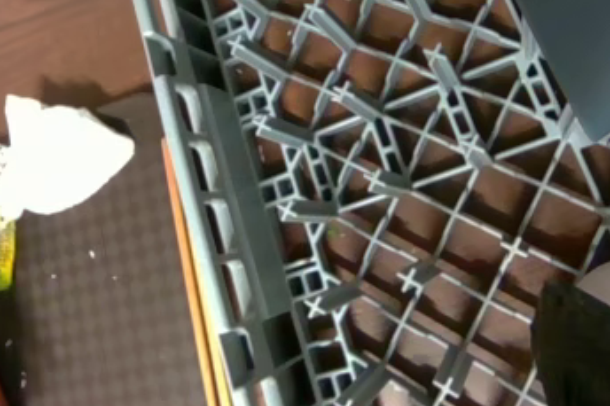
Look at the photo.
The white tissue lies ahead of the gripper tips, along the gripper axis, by 34.8 centimetres.
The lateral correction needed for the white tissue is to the left.
